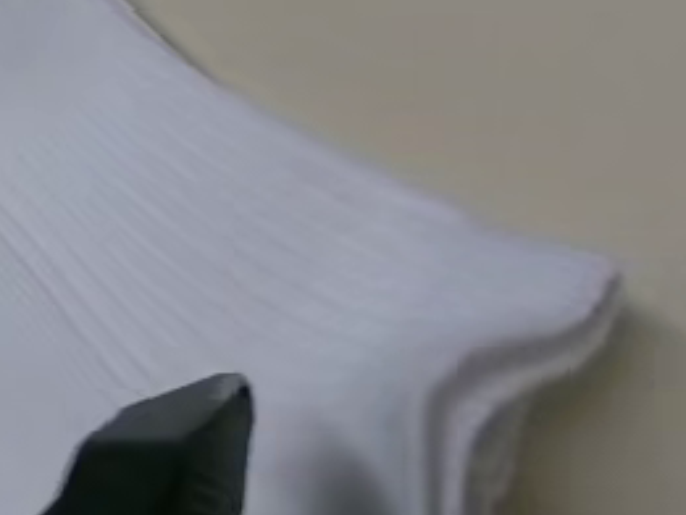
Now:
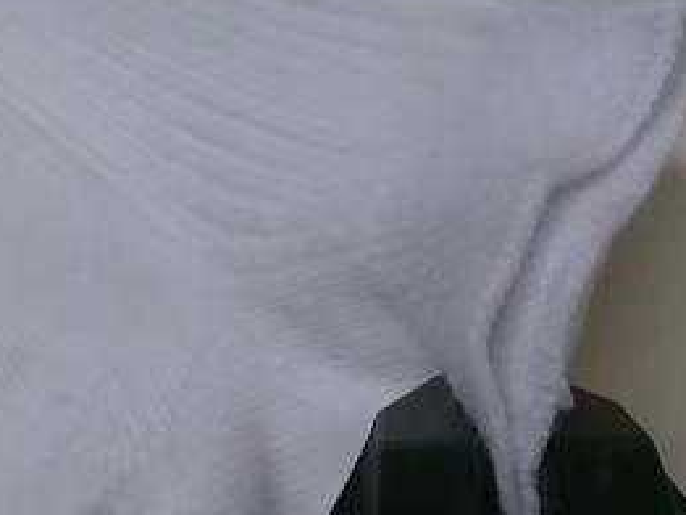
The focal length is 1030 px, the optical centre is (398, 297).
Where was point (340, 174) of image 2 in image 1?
[412, 316]
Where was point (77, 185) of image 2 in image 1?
[168, 327]
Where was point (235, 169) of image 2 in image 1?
[312, 308]
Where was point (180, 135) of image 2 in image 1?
[256, 271]
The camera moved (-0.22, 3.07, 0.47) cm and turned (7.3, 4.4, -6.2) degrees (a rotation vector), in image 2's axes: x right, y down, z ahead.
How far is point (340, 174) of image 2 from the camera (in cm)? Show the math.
Match in image 1: (412, 316)
Lens distortion: small
Without the rotation = (412, 316) rotated by (-7.3, -4.4, 6.2) degrees = (323, 445)
Shift in y = 445 − 174 = 271 px
Pixels from centre = 445 − 297 = 148 px
Depth = (focal length × move down − pixels from centre × move ahead) / shift = (1030 × 3.07 − 148 × 0.47) / 271 = (3162.1 − 69.56) / 271 = 3092.54 / 271 = 11.4 cm
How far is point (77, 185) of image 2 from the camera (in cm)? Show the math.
Match in image 1: (168, 327)
Lens distortion: small
Without the rotation = (168, 327) rotated by (-7.3, -4.4, 6.2) degrees = (71, 431)
Shift in y = 431 − 185 = 246 px
Pixels from centre = 431 − 297 = 134 px
Depth = (focal length × move down − pixels from centre × move ahead) / shift = (1030 × 3.07 − 134 × 0.47) / 246 = (3162.1 − 62.98) / 246 = 3099.12 / 246 = 12.6 cm
